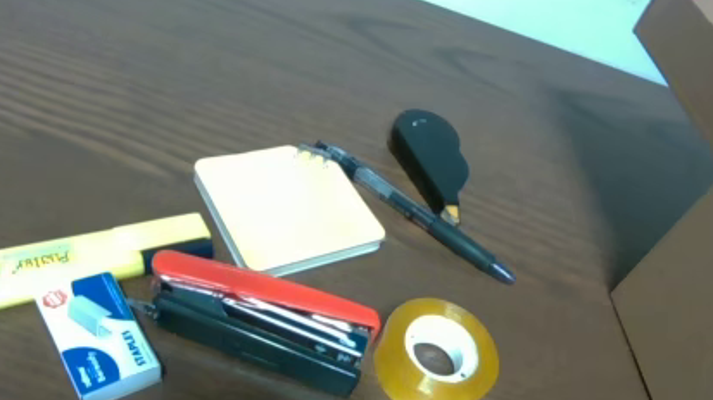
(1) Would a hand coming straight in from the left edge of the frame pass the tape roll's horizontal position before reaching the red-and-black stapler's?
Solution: No
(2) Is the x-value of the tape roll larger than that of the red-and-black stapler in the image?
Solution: Yes
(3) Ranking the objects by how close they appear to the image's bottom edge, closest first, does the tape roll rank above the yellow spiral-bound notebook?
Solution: Yes
